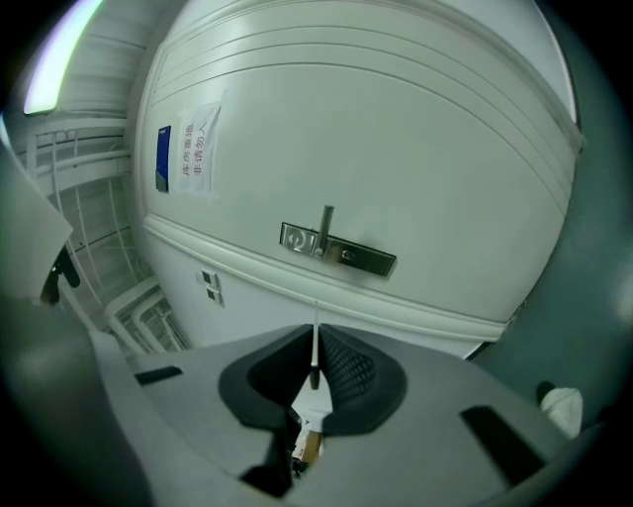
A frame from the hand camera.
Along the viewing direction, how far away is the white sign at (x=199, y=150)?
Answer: 36.1 centimetres
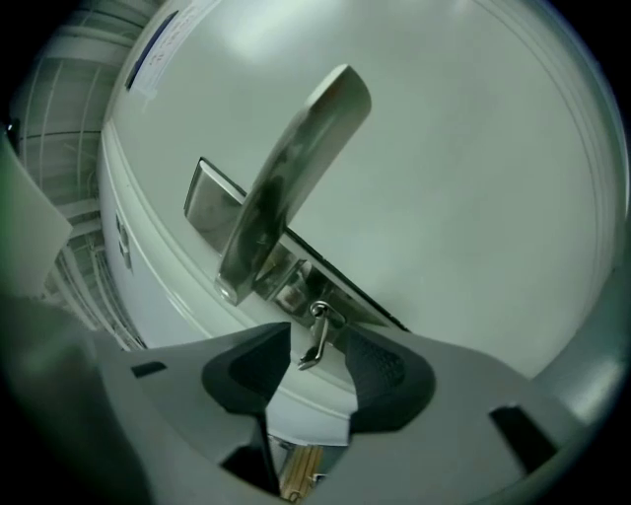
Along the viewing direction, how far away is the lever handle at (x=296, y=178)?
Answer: 4.8 centimetres
